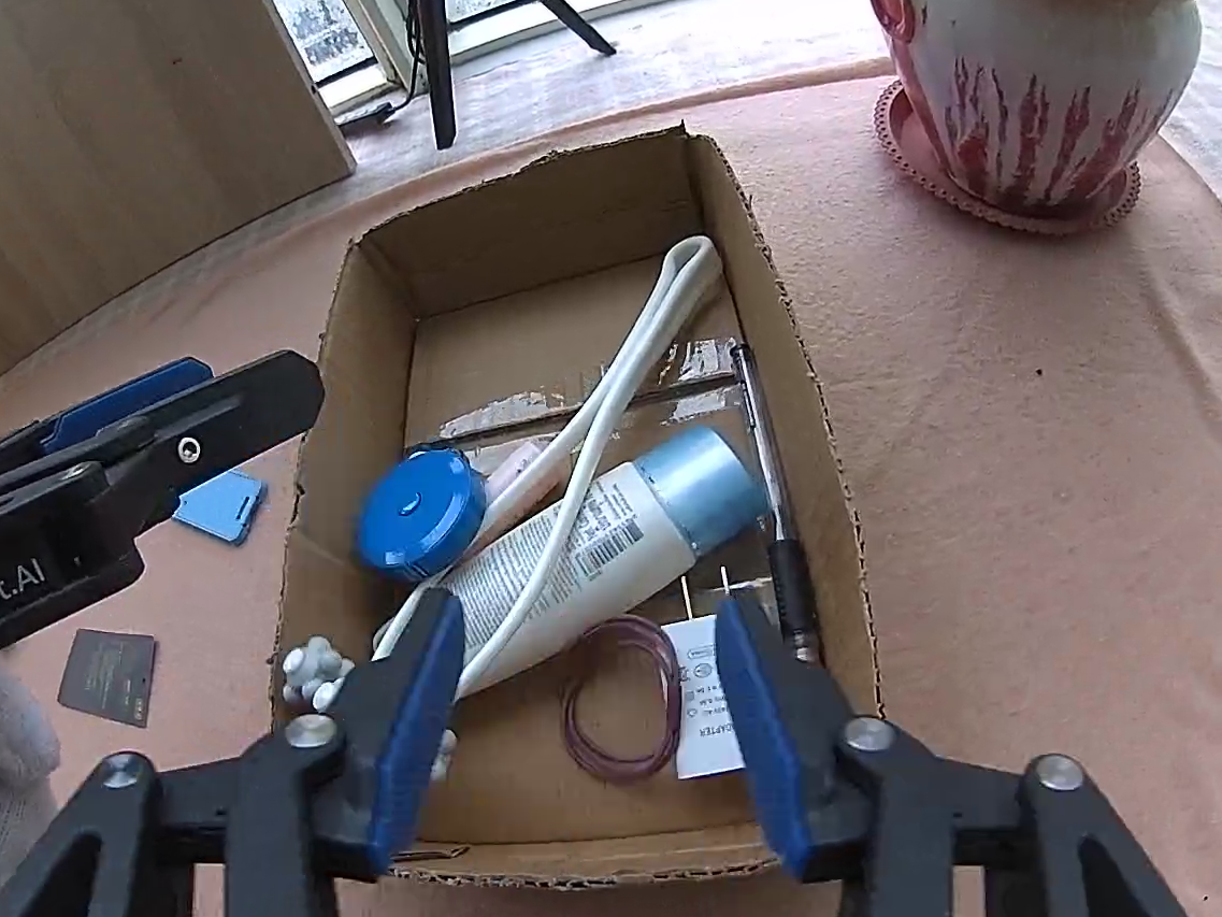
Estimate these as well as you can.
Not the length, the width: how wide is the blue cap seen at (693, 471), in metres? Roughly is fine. 0.03
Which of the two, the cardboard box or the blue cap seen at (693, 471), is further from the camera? cardboard box
